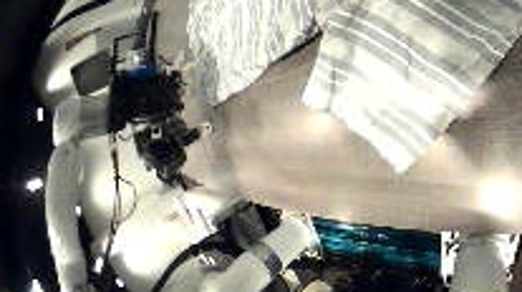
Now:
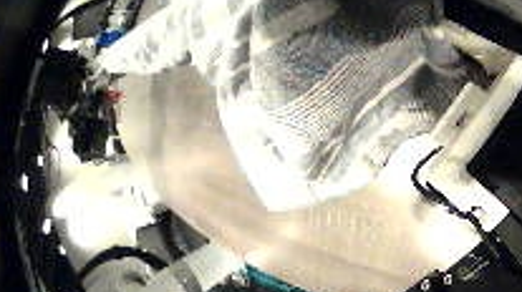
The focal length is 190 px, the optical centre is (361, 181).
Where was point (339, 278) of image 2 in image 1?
[417, 202]
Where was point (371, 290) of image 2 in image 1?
[447, 207]
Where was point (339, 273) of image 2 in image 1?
[417, 197]
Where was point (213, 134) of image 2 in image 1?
[287, 111]
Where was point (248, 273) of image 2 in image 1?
[322, 243]
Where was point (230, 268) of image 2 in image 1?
[306, 241]
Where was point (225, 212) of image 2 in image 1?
[306, 176]
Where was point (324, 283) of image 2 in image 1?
[404, 212]
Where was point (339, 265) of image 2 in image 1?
[416, 189]
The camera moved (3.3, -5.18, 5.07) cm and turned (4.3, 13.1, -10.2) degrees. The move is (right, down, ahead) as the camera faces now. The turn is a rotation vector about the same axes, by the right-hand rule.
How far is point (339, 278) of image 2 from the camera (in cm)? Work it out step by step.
In image 1: (417, 202)
Lens distortion: too large to triangulate
Depth ≈ 19.1 cm
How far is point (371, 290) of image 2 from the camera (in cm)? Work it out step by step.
In image 1: (447, 207)
Lens distortion: too large to triangulate
Depth ≈ 18.1 cm
